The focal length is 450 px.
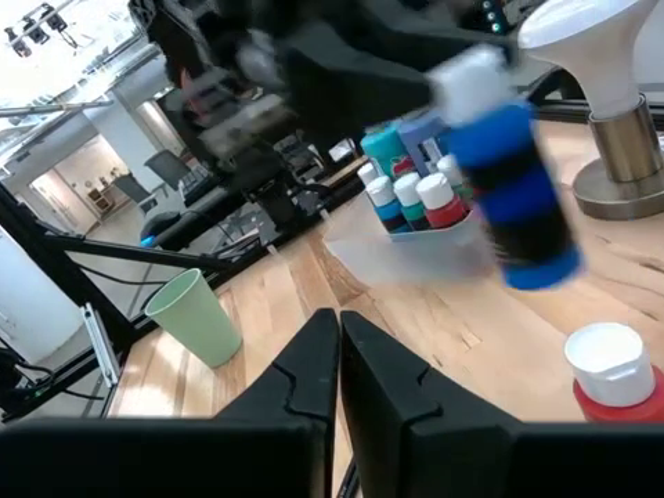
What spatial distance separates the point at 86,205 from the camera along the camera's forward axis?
444.5 cm

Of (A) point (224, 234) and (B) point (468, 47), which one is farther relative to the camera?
(A) point (224, 234)

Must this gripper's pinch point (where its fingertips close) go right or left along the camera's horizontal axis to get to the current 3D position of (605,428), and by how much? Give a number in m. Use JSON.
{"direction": "right", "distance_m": 0.020}

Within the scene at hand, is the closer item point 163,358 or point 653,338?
point 653,338

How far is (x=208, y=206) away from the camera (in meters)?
1.090

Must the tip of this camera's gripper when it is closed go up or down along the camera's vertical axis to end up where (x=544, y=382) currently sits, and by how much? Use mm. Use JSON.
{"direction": "down", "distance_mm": 69}

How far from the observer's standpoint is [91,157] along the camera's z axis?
4.411 metres

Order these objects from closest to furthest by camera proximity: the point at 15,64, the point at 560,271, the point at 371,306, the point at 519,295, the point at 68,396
the point at 560,271, the point at 519,295, the point at 371,306, the point at 68,396, the point at 15,64

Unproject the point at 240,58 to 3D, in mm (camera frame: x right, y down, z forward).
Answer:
(-61, -125, 290)

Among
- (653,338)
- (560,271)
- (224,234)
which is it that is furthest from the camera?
(224,234)

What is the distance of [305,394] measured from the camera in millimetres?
64

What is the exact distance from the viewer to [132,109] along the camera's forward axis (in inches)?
177.53

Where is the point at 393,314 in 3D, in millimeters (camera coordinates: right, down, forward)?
(60, 65, 449)

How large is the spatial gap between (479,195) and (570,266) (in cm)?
4.5

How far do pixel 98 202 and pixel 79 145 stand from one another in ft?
1.953

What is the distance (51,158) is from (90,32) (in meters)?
1.280

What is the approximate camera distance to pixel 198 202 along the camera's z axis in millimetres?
1150

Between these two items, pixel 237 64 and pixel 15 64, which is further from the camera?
pixel 15 64

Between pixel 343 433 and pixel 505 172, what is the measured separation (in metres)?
0.259

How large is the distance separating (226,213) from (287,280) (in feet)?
1.750

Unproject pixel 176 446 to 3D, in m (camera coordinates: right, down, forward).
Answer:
(-0.012, 0.015, 0.034)

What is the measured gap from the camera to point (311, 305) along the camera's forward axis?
0.551 meters

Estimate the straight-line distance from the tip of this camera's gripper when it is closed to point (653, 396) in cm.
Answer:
14.6

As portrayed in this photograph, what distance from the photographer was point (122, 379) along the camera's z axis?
2.224 feet

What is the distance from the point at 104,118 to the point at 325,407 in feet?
16.842

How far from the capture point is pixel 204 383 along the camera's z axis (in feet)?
1.749

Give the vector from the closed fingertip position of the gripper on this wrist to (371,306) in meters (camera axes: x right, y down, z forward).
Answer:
(0.039, 0.042, 0.371)
